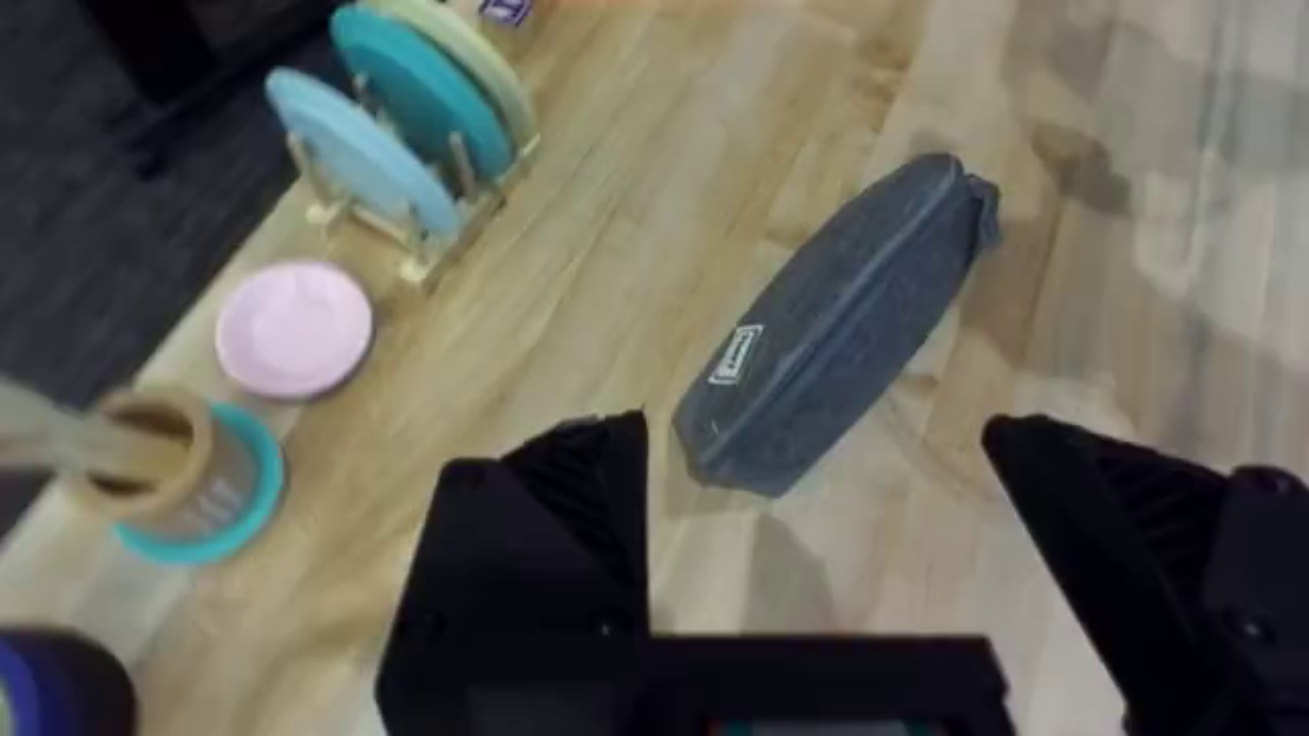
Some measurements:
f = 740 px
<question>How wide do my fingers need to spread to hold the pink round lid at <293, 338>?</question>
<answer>I'd put it at 0.079 metres.</answer>
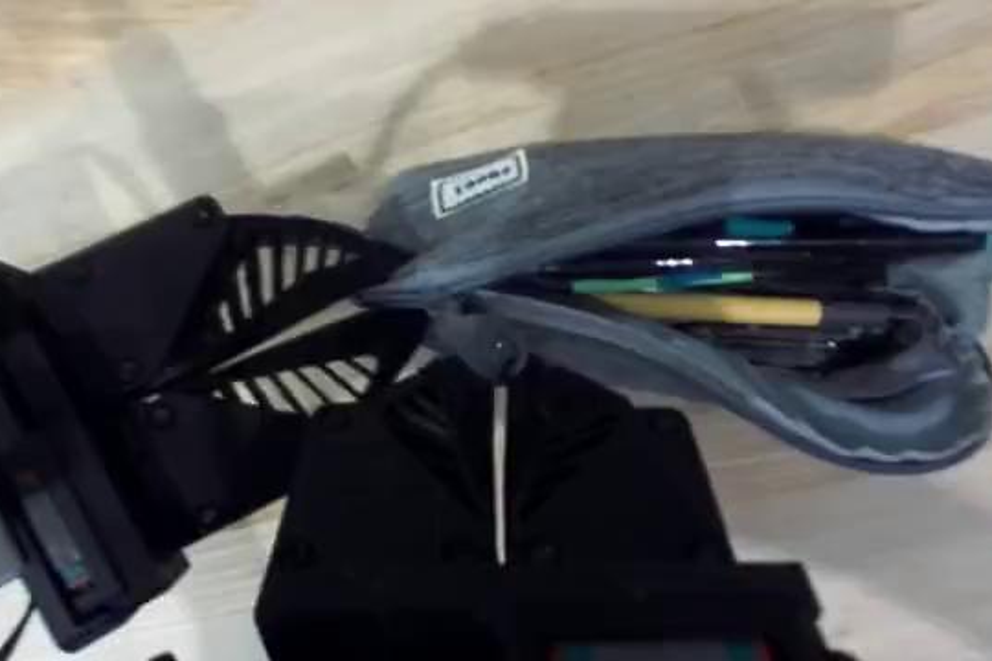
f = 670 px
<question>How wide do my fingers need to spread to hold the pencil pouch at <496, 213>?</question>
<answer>I'd put it at 0.092 metres.</answer>
